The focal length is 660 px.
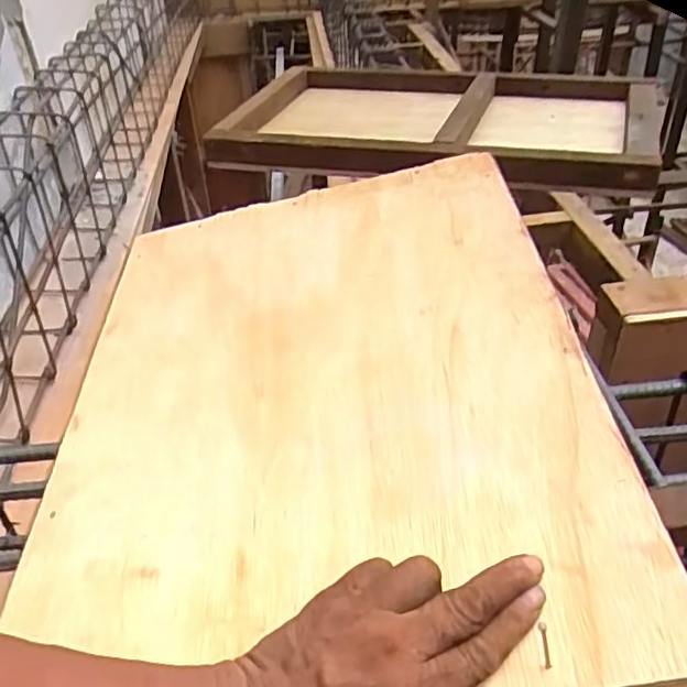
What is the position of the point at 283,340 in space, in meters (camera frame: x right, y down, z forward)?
(-0.050, -0.002, 0.556)

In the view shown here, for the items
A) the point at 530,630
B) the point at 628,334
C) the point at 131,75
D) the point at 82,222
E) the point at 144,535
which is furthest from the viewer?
the point at 131,75

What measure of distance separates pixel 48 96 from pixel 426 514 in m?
1.483

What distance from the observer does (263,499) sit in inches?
17.59

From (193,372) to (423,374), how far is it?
20.4 centimetres

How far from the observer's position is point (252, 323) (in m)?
0.579

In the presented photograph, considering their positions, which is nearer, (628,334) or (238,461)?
(238,461)

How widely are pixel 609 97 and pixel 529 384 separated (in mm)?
873

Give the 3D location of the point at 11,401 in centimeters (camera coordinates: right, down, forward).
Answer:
(-54.4, 9.5, 108.7)

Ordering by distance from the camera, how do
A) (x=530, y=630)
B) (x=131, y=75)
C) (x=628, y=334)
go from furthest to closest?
(x=131, y=75) > (x=628, y=334) > (x=530, y=630)

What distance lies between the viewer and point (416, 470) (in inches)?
17.03

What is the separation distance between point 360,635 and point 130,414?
314mm

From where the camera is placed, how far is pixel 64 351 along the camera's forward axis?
1324 mm

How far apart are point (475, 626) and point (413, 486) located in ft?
0.377

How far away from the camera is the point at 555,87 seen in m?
1.161

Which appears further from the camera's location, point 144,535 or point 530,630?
point 144,535

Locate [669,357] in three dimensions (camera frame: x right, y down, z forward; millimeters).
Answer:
(326, 14, 662)

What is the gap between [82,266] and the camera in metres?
1.518

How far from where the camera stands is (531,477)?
15.91 inches

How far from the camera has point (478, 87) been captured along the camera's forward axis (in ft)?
3.736

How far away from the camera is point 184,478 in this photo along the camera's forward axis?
48.9cm

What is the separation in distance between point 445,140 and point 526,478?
693 mm

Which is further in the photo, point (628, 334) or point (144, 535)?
point (628, 334)
